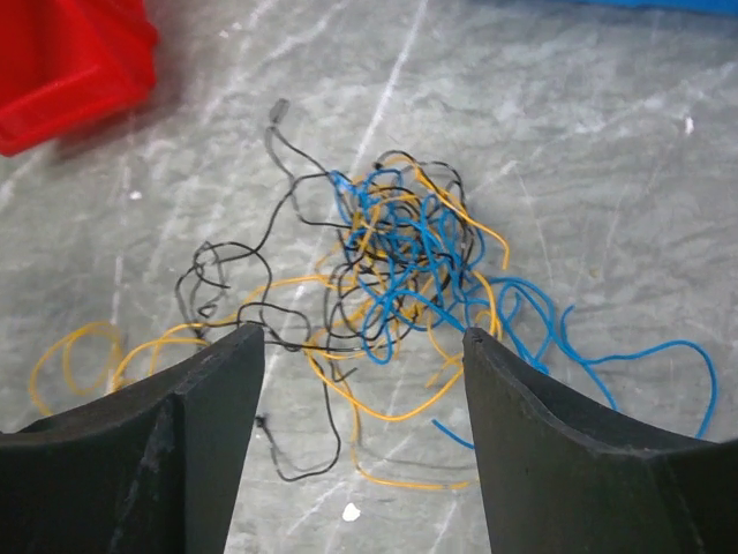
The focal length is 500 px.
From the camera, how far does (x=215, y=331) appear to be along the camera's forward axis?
31.1 cm

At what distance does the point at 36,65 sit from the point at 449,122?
31.6 cm

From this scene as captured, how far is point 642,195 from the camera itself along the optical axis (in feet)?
0.794

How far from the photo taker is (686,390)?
9.02 inches

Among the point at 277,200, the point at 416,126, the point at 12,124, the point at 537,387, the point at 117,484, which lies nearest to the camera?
the point at 117,484

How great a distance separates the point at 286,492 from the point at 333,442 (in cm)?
4.2

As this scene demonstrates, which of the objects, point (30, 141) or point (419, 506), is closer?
point (419, 506)

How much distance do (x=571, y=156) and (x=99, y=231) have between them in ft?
1.002

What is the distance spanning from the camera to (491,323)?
0.258 m

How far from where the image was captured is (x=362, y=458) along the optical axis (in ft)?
0.900

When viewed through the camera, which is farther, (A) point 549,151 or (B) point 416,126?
(B) point 416,126

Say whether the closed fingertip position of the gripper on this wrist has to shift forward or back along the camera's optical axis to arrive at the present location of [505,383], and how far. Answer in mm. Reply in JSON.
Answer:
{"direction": "back", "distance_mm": 51}

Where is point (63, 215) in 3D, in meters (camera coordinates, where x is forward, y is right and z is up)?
(0.358, -0.217, 0.044)

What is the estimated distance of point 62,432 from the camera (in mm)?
70

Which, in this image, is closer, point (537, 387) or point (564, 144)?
point (537, 387)

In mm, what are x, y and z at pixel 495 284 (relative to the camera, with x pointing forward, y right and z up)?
(260, 66, -4)

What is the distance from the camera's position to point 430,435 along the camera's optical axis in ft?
0.866

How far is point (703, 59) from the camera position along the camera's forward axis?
0.239 metres

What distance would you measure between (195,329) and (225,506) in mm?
215

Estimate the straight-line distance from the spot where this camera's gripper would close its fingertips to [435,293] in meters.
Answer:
0.122

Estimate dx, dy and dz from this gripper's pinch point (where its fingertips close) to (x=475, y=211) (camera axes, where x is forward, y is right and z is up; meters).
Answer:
(0.118, 0.060, 0.053)

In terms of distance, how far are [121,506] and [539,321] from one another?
0.219 metres

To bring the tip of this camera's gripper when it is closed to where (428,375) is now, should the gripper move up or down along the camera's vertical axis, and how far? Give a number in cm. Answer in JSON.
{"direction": "down", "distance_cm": 3.5}

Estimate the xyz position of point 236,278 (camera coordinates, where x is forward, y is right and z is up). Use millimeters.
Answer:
(309, -81, -1)

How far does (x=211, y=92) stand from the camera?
32.7cm

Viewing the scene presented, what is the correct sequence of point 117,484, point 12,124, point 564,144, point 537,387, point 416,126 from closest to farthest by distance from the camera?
point 117,484 → point 537,387 → point 564,144 → point 416,126 → point 12,124

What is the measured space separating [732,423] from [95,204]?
0.396 meters
